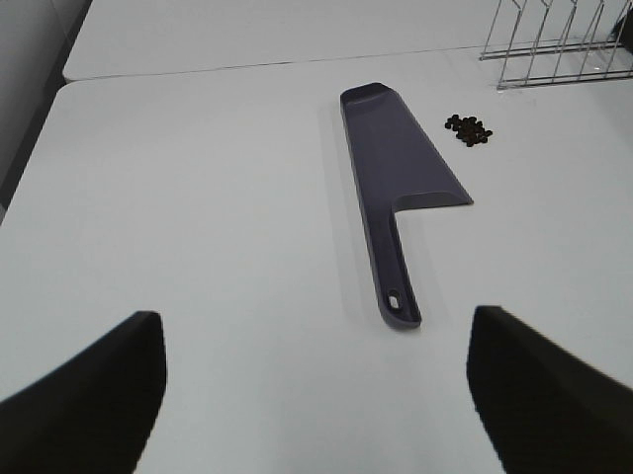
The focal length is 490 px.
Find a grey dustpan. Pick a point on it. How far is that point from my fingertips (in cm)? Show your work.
Where the fingertips would meet: at (314, 343), depth ≈ 12.1 cm
Grey dustpan: at (396, 168), depth ≈ 54.0 cm
Ahead = object depth - fingertip depth = 54.0 - 12.1 = 41.9 cm
Right of the fingertips ≈ 9.0 cm
Down from the fingertips ≈ -8.4 cm
Straight-line distance = √(ahead² + right² + down²) = √(41.9² + 9.0² + (-8.4)²) = 43.7 cm
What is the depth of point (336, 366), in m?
0.383
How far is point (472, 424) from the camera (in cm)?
34.6
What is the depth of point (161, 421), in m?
0.361
